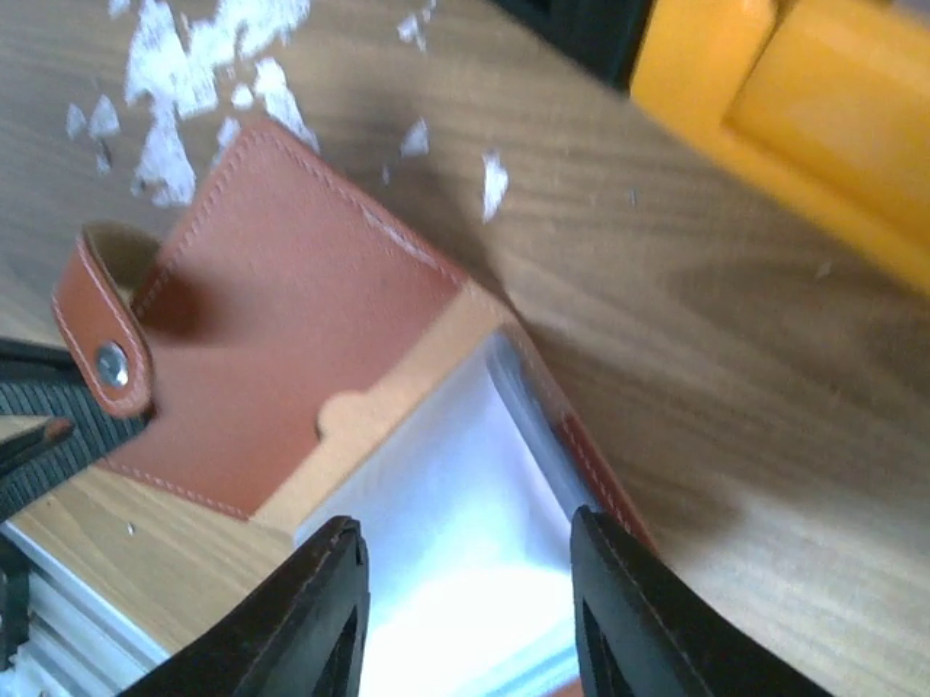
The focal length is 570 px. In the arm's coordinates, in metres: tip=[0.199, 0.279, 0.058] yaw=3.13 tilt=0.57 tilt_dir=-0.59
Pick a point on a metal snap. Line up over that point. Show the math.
Metal snap: pixel (111, 356)
Going straight down, the gripper lands at: (515, 503)
Offset right in the image ≈ -0.079 m
Offset up in the image ≈ 0.028 m
Image right, in the arm's axes = (cos(yaw), sin(yaw)) = (cos(3.13), sin(3.13)) = (-1.000, 0.012)
Image up, in the arm's axes = (-sin(yaw), cos(yaw)) = (-0.012, -1.000)
Move = offset right * image right + offset up * image up = -0.079 * (-1.000, 0.012) + 0.028 * (-0.012, -1.000) = (0.079, -0.029) m
Target = tip + move = (0.199, 0.279) + (0.079, -0.029) = (0.278, 0.250) m
Distance to move = sqrt(0.079^2 + (-0.029)^2) = 0.084 m
Lined up before the move (within 0.02 m)? 0.084 >= 0.02, so no
